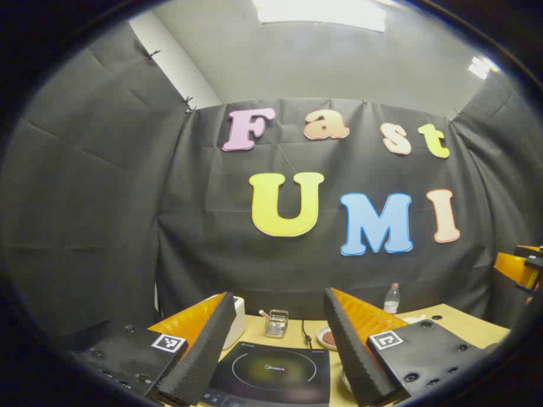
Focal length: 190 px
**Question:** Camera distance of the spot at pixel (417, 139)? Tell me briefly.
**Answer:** The spot at pixel (417, 139) sits 0.906 meters from the camera.

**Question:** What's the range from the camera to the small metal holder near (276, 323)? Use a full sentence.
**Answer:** The distance between the lens and the small metal holder near (276, 323) is 0.583 meters.

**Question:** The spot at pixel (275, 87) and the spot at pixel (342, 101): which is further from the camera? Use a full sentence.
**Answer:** As for the spot at pixel (275, 87) and the spot at pixel (342, 101), the farther away is the spot at pixel (275, 87).

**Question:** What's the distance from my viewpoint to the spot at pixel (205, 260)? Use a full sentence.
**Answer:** The camera is separated from the spot at pixel (205, 260) by 0.842 meters.

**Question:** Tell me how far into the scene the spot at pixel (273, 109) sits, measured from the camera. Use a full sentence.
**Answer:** In this image, the depth of the spot at pixel (273, 109) is roughly 1.113 meters.

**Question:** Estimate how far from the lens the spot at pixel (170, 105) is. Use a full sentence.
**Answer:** Seen from the camera, the spot at pixel (170, 105) lies at a depth of 1.021 meters.

